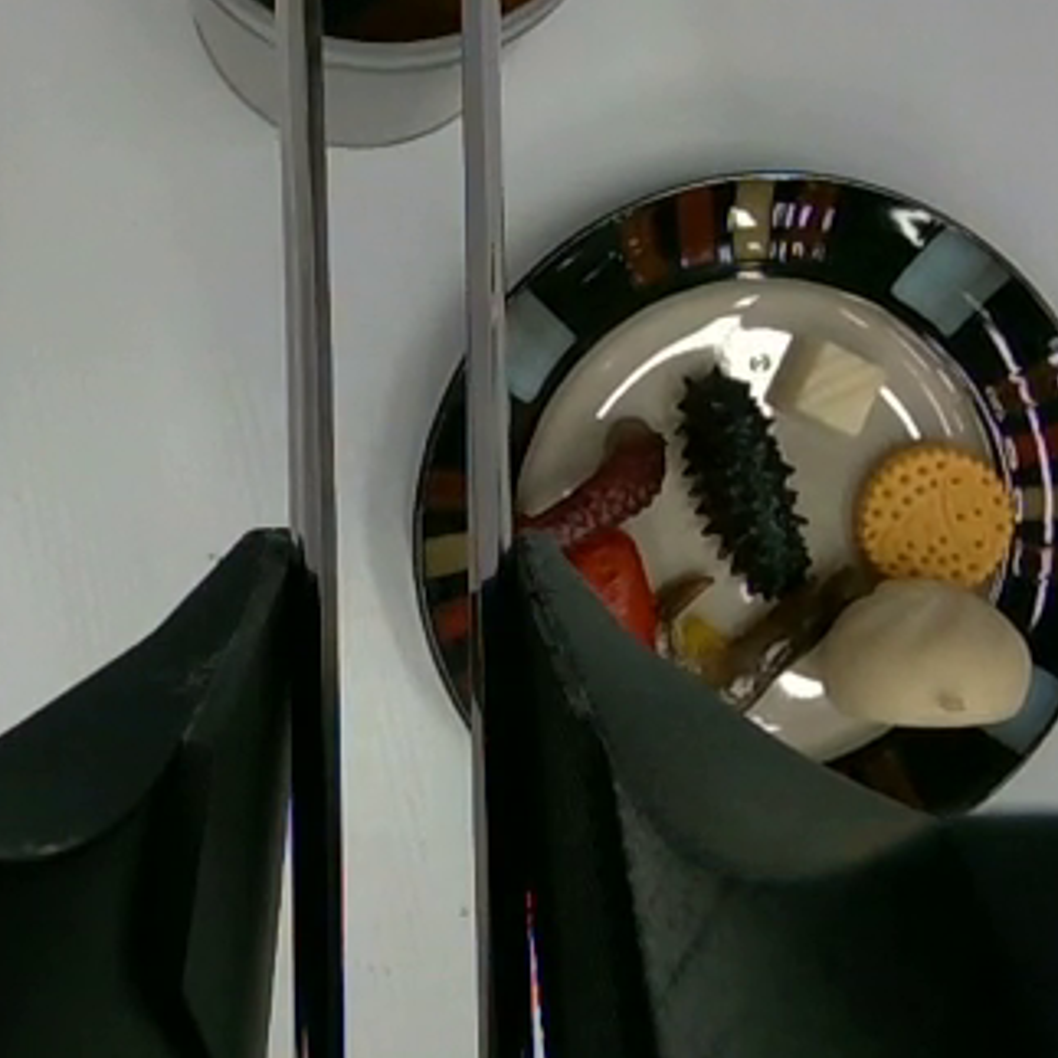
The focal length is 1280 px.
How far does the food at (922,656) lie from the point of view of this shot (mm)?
Approximately 364 mm.
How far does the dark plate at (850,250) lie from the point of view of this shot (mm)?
Approximately 398 mm.
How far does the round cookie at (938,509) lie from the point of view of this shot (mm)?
Approximately 403 mm.
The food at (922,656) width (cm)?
Approximately 5.8 cm.
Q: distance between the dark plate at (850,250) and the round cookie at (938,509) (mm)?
Approximately 87 mm.
